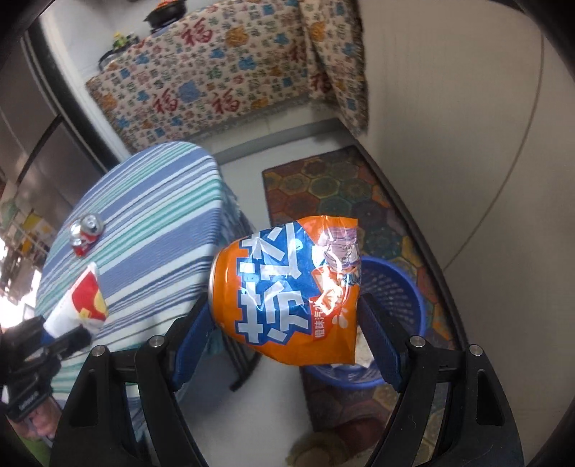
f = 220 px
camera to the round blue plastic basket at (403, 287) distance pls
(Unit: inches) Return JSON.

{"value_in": 14.8}

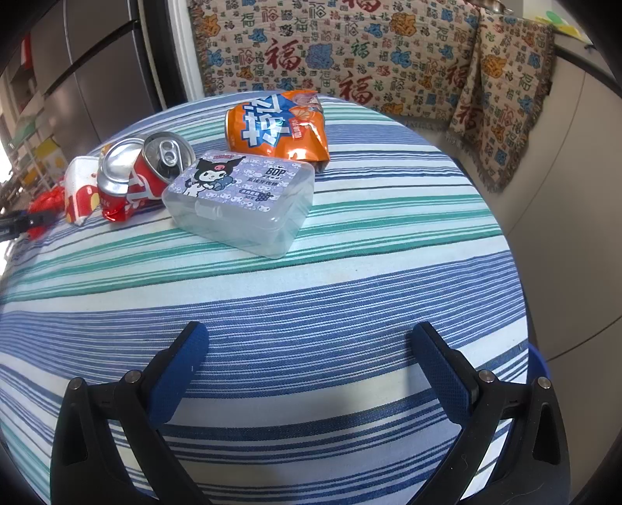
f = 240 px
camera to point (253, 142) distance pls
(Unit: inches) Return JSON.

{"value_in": 5.9}

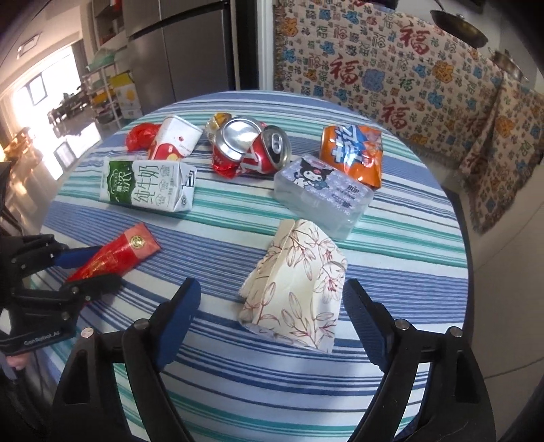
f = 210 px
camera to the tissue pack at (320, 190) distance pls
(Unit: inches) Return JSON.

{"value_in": 7.1}

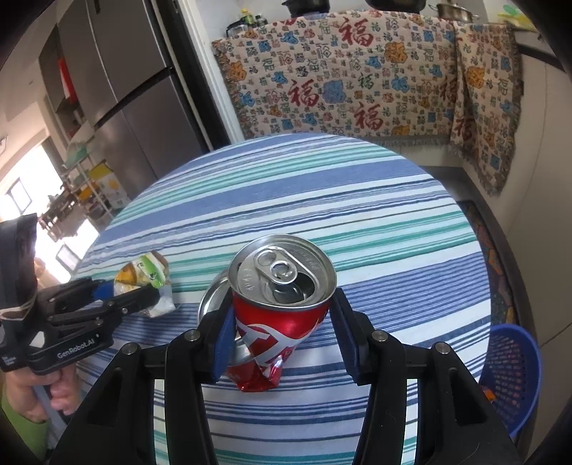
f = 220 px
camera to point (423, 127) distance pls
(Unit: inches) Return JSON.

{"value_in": 27.4}

